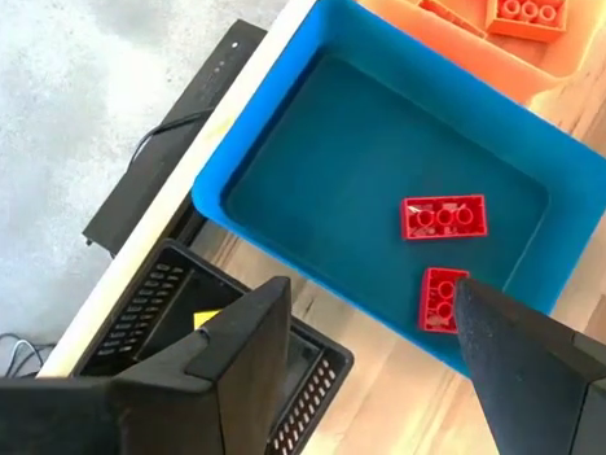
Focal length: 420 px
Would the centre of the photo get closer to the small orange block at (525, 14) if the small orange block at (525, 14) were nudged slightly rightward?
no
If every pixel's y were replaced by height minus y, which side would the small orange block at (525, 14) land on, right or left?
right
